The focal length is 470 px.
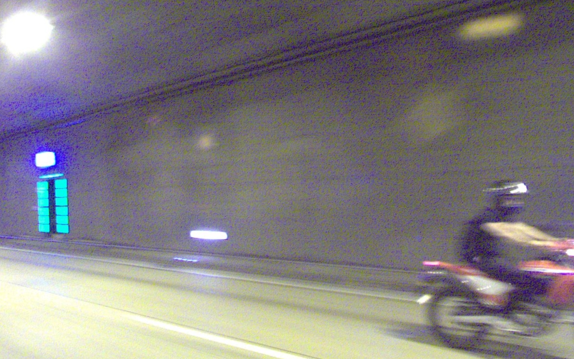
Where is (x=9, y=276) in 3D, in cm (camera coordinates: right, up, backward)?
(-624, -213, -1044)

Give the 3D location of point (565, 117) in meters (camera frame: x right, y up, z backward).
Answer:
(4.46, 0.96, -7.75)

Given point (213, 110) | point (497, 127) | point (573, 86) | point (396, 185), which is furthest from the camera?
point (213, 110)

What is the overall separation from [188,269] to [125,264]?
2.36 metres

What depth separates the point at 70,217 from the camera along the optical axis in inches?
729

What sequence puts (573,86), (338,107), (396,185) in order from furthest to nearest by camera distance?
(338,107)
(396,185)
(573,86)

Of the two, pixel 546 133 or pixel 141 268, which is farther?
pixel 141 268

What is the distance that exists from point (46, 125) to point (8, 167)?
4.83 meters

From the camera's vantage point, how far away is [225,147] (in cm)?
1280

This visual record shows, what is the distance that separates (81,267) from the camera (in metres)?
12.0

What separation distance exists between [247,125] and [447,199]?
17.9ft

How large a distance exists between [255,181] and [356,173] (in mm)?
2980

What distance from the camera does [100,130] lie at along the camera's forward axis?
16.9 metres

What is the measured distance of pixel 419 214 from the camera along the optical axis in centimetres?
925

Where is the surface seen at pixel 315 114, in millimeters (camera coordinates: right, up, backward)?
(649, 1422, -10808)

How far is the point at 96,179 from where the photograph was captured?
1723 centimetres

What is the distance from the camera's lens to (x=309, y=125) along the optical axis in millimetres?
10975

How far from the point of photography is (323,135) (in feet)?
35.1

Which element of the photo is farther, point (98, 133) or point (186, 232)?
point (98, 133)

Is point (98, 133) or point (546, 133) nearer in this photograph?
point (546, 133)

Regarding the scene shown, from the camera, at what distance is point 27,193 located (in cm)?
2136

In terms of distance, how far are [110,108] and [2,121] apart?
292 inches

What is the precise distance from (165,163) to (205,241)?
286cm
